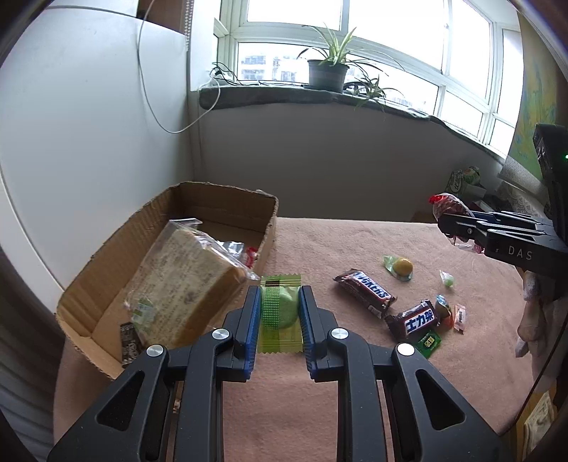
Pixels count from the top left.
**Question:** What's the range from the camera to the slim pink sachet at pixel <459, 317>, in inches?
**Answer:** Approximately 8in.

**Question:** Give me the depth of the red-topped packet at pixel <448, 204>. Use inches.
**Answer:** Approximately 6in.

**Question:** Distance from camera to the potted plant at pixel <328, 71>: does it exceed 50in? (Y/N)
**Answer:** N.

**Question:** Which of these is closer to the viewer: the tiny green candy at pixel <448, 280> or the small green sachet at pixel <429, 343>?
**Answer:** The small green sachet.

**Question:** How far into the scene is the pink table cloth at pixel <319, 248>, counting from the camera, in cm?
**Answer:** Approximately 30cm.

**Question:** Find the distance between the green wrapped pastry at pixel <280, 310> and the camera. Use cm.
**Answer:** Approximately 11cm.

